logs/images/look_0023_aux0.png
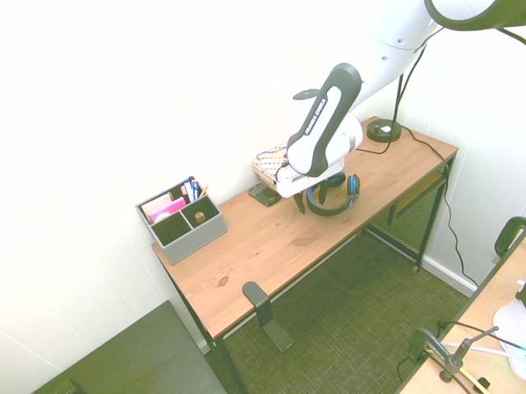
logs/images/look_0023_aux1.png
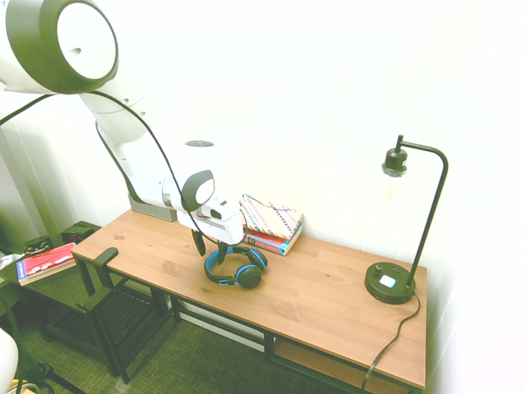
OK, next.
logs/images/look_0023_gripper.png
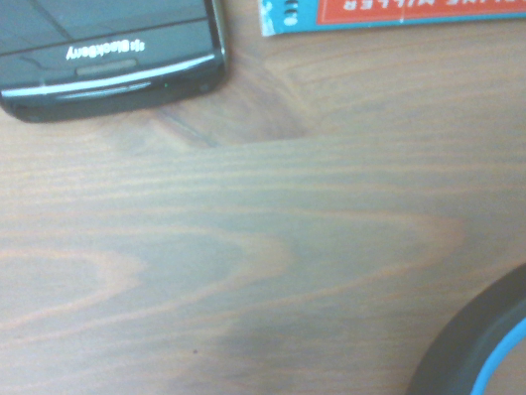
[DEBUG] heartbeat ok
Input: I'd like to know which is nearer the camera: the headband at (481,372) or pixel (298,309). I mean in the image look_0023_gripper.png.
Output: The headband at (481,372) is nearer the lens.
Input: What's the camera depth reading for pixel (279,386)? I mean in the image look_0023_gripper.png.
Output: Roughly 15.8 centimetres.
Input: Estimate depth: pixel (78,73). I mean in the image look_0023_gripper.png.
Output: Around 15.3 centimetres.
